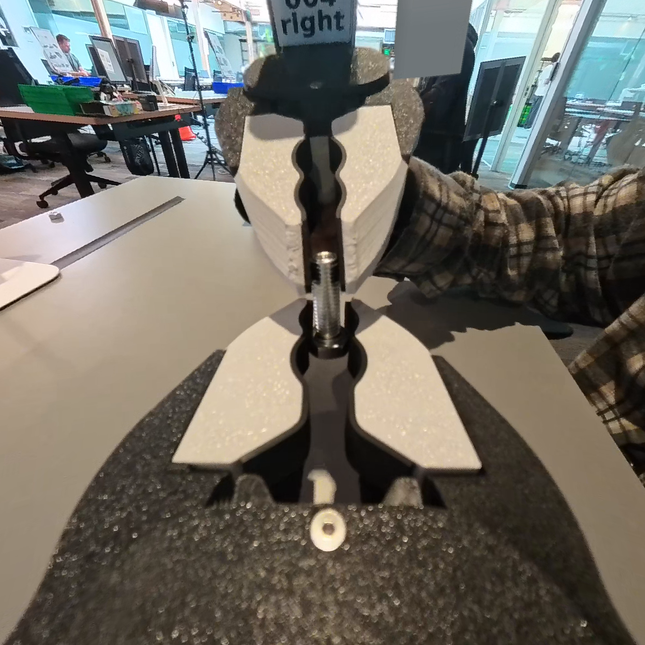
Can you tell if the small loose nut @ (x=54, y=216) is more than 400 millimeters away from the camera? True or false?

True

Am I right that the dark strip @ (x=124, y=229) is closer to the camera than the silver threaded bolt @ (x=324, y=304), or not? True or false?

False

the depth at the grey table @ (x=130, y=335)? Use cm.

29.4

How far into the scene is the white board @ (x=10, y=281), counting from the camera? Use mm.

354

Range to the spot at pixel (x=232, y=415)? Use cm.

7.4

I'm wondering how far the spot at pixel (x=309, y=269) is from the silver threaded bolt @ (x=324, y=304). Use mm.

13

